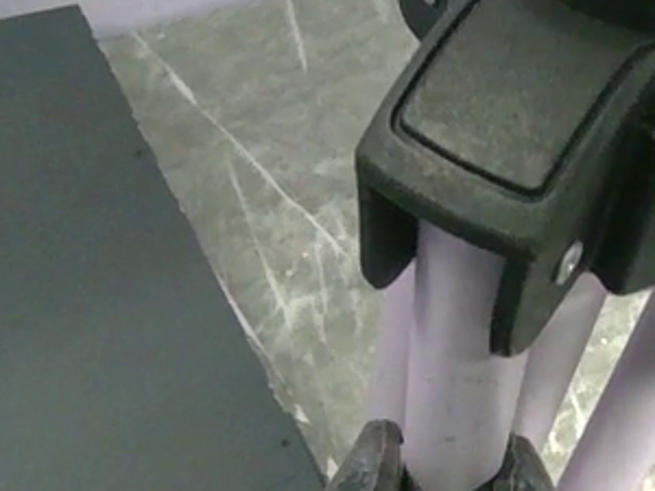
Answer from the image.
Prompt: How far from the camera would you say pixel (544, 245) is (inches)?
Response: The depth is 3.7 in.

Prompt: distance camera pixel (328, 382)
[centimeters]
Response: The depth is 42.9 cm.

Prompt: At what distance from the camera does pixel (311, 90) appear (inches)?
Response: Maybe 21.1 in.

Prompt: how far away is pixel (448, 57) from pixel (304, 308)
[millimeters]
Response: Looks like 355 mm.

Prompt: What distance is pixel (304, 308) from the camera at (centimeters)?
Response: Somewhere near 45.2 cm.

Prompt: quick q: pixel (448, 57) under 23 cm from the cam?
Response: Yep.

